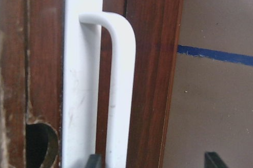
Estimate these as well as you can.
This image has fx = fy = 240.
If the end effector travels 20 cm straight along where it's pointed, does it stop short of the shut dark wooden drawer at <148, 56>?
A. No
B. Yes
A
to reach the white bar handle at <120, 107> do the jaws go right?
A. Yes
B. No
B
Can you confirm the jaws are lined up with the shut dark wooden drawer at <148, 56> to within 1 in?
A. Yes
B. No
B
